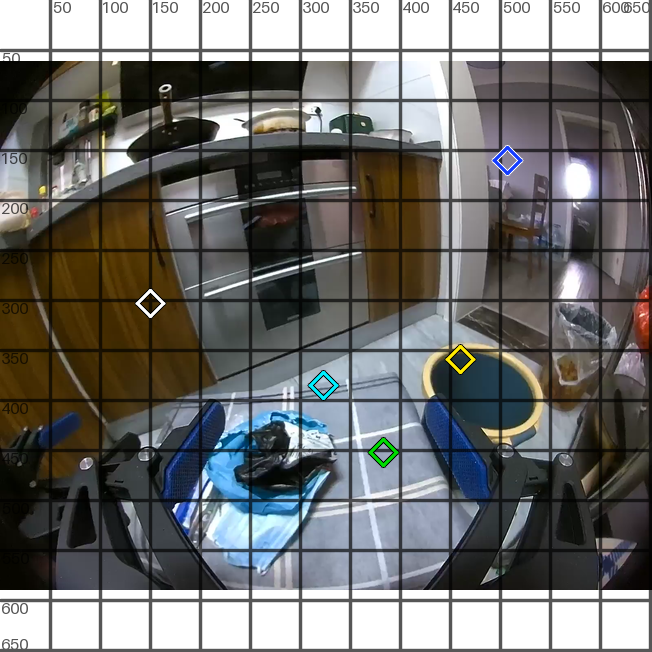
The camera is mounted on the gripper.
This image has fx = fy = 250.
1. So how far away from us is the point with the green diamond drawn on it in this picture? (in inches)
The distance between the lens and the point with the green diamond drawn on it is 14.0 inches.
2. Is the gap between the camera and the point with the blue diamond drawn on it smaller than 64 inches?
No
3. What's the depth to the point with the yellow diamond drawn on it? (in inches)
Relative to the camera, the point with the yellow diamond drawn on it sits at a depth of 19.9 inches.
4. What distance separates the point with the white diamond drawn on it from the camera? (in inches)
The camera is separated from the point with the white diamond drawn on it by 21.7 inches.
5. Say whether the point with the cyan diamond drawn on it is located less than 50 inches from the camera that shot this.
Yes
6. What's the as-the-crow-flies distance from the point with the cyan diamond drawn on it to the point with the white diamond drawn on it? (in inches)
The distance separating the point with the cyan diamond drawn on it and the point with the white diamond drawn on it is roughly 19.9 inches.
